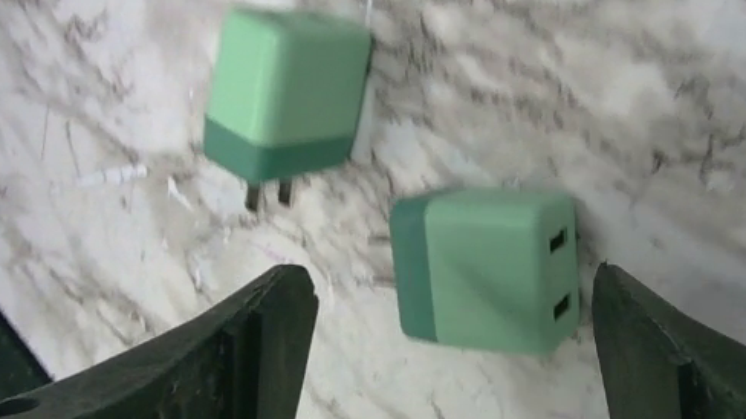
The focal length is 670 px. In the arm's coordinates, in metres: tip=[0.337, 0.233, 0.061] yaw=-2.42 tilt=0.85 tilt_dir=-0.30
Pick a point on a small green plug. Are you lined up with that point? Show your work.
Small green plug: at (485, 242)
Going straight down, the gripper lands at: (495, 255)
Error right in the image ≈ -0.002 m
Error up in the image ≈ 0.003 m
Image right, in the arm's axes = (cos(yaw), sin(yaw)) = (cos(-2.42), sin(-2.42)) = (-0.751, -0.661)
Image up, in the arm's axes = (-sin(yaw), cos(yaw)) = (0.661, -0.751)
Move = error right × image right + error up × image up = -0.002 × (-0.751, -0.661) + 0.003 × (0.661, -0.751) = (0.003, -0.001) m
Target = tip + move = (0.337, 0.233) + (0.003, -0.001) = (0.340, 0.232) m
Distance to move = √(0.003² + (-0.001)²) = 0.003 m
Lined up (within 0.02 m)? 0.003 < 0.02, so yes
